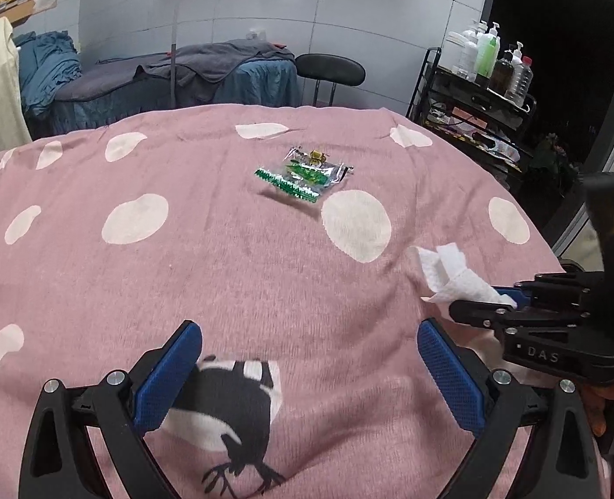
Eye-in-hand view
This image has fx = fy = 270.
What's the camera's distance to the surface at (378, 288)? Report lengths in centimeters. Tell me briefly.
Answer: The surface at (378, 288) sits about 19.8 cm away.
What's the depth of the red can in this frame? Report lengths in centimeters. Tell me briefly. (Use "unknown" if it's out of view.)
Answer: unknown
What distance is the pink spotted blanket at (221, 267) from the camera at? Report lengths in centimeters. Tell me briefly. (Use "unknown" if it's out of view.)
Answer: About 16.7 cm.
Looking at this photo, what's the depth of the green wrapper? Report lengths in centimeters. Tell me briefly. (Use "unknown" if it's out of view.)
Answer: Looks like 22.9 cm.
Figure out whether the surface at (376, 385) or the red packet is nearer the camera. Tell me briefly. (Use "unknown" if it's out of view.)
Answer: unknown
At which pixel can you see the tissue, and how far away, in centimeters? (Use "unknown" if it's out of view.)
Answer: (454, 275), 16.0 cm
